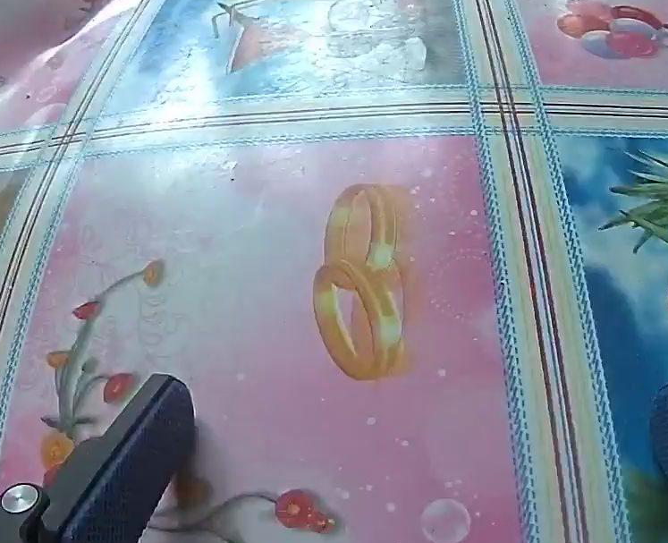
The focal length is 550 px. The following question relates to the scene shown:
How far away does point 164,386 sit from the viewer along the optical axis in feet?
0.362

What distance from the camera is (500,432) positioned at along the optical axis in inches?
4.27

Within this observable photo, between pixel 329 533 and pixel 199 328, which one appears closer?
pixel 329 533

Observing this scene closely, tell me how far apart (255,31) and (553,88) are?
0.366ft

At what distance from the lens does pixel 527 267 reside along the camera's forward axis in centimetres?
12.8

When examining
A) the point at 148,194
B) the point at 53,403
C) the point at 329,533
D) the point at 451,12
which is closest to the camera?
the point at 329,533

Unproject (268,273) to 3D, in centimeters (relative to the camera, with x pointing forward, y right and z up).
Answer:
(13.7, -1.6, -0.1)

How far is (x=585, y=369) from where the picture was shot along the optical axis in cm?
11.3

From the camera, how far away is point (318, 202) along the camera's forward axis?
5.77 inches

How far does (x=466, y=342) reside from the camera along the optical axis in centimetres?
12.0

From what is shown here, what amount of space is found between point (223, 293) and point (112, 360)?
34 mm

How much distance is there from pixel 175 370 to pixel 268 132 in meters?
0.077

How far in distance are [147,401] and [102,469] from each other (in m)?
0.021

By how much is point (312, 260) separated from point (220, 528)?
6.7 centimetres

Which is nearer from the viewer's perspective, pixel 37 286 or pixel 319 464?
pixel 319 464

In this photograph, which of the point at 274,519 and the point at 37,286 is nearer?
the point at 274,519

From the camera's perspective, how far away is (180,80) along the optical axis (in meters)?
0.185

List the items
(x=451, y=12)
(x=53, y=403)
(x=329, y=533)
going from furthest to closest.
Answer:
(x=451, y=12), (x=53, y=403), (x=329, y=533)

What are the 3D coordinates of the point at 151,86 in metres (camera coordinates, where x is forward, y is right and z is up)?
(0.185, -0.068, 0.065)

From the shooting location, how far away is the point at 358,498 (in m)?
0.106

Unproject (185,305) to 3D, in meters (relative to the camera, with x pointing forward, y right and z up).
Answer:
(0.136, -0.038, -0.009)

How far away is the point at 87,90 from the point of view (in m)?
0.192

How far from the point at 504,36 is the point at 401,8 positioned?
42 millimetres
